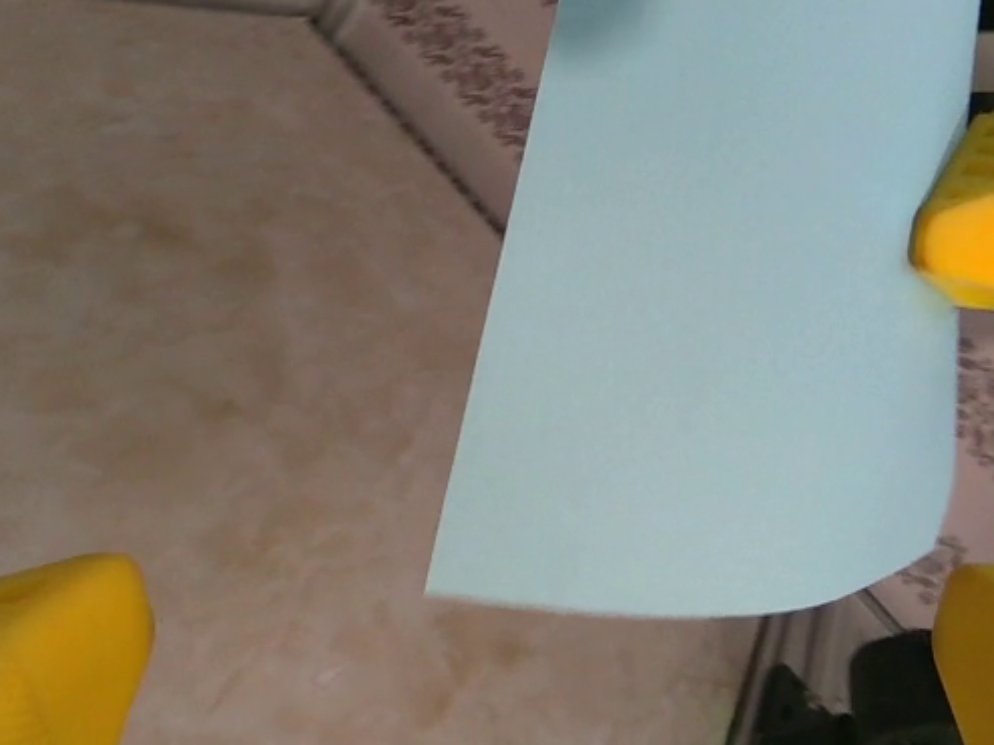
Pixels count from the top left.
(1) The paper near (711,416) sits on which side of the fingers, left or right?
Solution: right
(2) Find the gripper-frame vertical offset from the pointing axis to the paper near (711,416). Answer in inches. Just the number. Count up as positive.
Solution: -1.1
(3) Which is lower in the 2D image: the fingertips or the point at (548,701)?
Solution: the point at (548,701)
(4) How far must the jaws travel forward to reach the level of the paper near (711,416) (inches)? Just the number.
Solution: 3.1
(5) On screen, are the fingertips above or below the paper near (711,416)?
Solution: below
